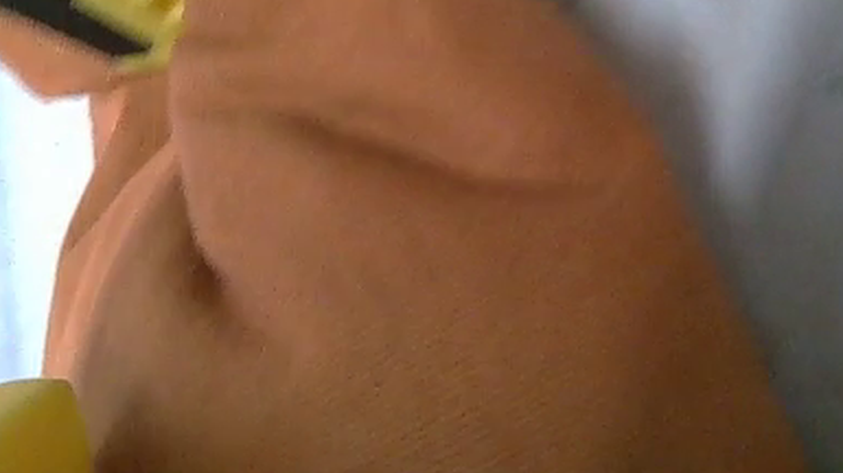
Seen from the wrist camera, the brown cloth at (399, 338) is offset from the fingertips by 1.3 cm to the left.
